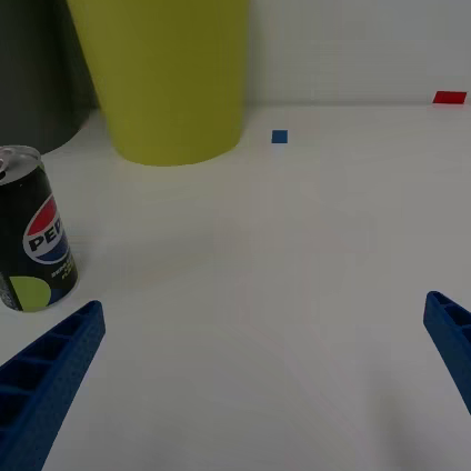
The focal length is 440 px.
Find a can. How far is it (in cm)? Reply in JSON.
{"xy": [32, 233], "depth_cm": 27.3}
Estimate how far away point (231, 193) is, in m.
0.432
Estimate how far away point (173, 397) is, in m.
0.247
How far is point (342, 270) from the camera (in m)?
0.336
